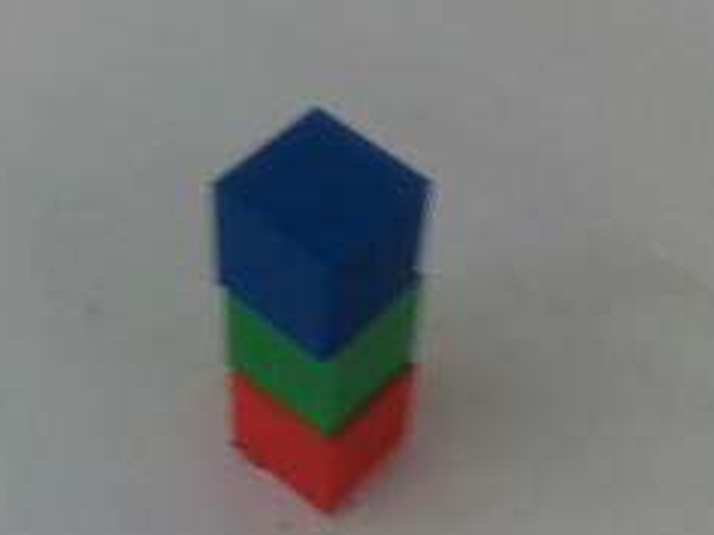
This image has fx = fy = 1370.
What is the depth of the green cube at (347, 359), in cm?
48.3
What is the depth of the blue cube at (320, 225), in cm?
44.5
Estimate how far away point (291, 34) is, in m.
0.677
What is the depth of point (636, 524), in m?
0.516
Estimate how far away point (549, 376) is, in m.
0.556
